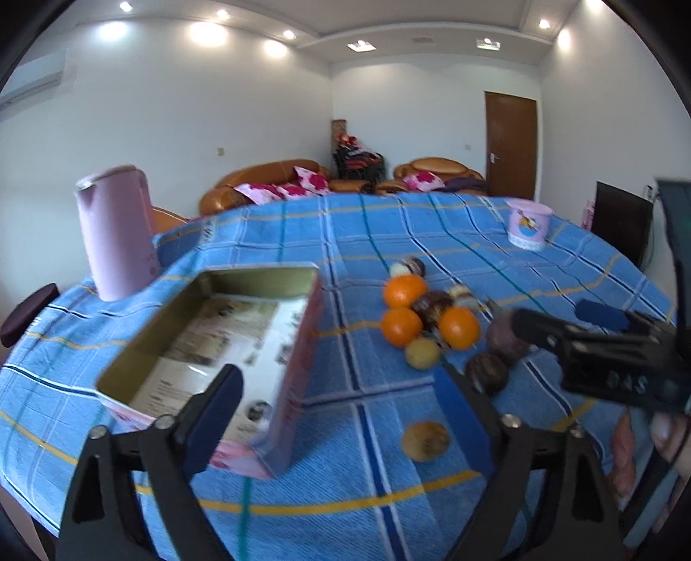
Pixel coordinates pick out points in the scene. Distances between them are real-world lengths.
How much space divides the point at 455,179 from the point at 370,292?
11.656 feet

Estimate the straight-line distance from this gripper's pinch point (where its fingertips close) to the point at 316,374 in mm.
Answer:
80

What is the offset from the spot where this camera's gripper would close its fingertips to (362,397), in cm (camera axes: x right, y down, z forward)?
(1.7, 3.8, 4.8)

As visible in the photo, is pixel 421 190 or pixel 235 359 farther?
pixel 421 190

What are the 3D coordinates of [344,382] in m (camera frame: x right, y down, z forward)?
(0.005, 0.066, 0.194)

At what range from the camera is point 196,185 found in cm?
218.6

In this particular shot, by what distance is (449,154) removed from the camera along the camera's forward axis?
11.372 feet

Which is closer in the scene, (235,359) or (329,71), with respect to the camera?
(235,359)

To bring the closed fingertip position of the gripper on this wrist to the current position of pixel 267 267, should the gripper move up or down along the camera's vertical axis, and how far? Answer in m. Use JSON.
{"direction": "up", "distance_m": 0.065}

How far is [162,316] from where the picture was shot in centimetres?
21.5

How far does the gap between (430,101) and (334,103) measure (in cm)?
169.2

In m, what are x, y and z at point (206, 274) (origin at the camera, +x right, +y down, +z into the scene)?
(-0.157, -0.025, 0.287)

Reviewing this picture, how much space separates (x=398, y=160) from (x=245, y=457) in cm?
452.0

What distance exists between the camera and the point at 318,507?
4.38 inches

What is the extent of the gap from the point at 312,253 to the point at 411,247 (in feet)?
0.53

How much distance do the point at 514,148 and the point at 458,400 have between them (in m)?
4.57

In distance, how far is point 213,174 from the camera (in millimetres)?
2333

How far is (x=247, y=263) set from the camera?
1.320 feet

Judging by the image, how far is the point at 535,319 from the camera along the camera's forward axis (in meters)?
0.12

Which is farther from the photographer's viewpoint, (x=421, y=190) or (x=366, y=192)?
(x=366, y=192)

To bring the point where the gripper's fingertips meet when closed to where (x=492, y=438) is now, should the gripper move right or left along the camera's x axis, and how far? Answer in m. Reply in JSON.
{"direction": "right", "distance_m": 0.045}

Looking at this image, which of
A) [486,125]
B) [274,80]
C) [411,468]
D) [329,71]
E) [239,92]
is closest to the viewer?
[411,468]

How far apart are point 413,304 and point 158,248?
0.51 m

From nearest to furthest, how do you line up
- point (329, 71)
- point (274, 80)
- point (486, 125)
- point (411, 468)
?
point (411, 468) < point (274, 80) < point (486, 125) < point (329, 71)

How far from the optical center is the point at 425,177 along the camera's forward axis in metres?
3.16

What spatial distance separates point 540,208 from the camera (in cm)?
38.8

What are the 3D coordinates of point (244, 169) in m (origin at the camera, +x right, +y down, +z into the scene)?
(-1.004, -1.345, 2.472)
